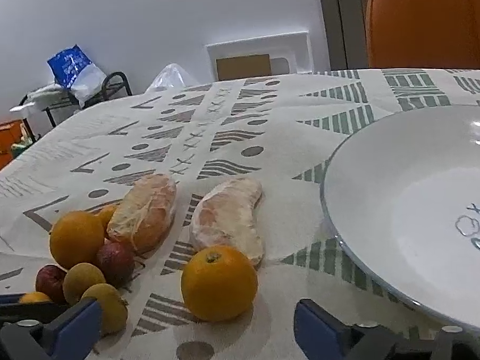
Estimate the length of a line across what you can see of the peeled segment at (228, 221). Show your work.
Physical size ≈ 4.0 cm
Edges: (191, 223), (255, 221)
Size in pixels = sqrt((255 - 191)^2 + (223 - 221)^2) = 64 px
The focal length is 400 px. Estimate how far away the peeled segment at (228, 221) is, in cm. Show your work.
Distance = focal length * physical size / size in pixels = 400 * 4.0 / 64 = 25.0 cm
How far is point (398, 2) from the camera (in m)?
0.54
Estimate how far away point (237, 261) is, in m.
0.19
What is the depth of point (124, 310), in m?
0.21
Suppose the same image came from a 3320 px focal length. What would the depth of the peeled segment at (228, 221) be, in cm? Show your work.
Distance = focal length * physical size / size in pixels = 3320 * 4.0 / 64 = 207.5 cm
